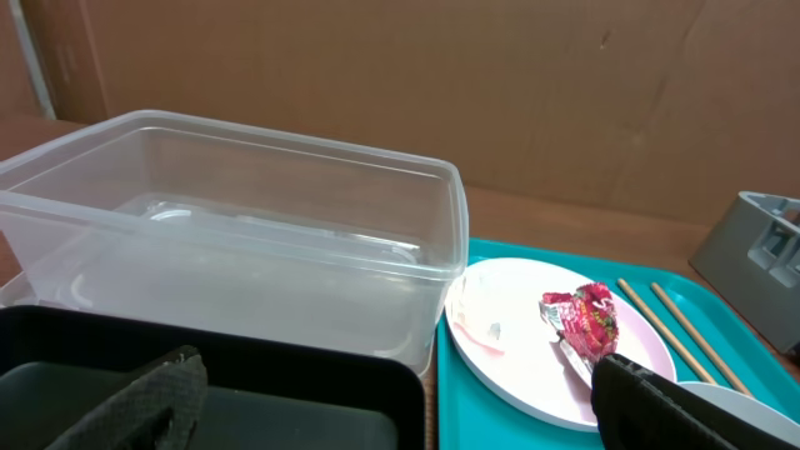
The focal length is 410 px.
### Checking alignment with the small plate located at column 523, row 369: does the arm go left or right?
right

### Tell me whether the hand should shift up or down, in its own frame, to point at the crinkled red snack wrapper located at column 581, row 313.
down

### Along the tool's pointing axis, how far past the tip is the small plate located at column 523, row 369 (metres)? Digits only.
0.162

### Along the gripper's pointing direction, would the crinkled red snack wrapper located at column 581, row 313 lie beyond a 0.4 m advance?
no

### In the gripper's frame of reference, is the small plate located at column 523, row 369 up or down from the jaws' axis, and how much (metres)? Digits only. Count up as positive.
-0.164

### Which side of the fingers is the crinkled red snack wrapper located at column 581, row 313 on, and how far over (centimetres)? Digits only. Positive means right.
15.2

